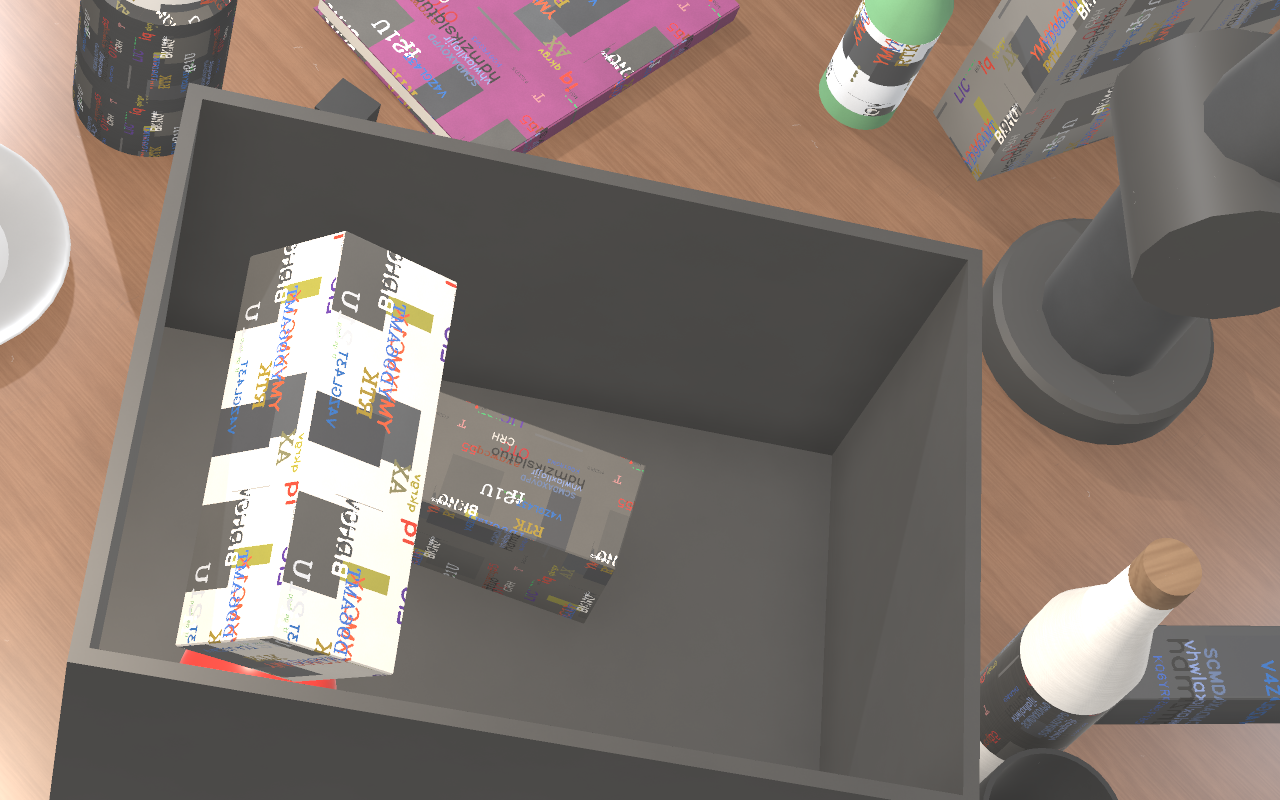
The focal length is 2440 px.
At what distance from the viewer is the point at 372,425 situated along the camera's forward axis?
3.741 feet

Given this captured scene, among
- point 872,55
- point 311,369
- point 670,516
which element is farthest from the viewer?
point 872,55

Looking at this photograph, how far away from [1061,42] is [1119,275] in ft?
0.476

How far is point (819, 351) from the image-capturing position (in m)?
1.310

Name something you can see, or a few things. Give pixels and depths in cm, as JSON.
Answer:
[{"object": "bottle", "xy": [1080, 655], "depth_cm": 120.5}, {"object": "book", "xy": [516, 57], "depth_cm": 147.2}]

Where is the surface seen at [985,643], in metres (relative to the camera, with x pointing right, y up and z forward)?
(0.195, -0.137, 1.377)

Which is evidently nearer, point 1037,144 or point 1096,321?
point 1096,321

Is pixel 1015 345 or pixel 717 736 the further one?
pixel 1015 345

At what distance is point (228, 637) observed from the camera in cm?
110.6

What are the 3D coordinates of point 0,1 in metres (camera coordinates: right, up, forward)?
(-0.371, 0.231, 1.417)

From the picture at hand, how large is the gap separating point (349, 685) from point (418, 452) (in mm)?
170

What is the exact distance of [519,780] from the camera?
1085 millimetres

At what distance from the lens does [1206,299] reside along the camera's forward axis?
1337 mm

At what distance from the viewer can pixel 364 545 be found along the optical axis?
1128 millimetres

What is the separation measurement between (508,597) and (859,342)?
233 mm

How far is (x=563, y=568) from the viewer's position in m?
1.270

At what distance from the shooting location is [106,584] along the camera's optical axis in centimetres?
111.7

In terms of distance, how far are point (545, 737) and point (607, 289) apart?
306mm
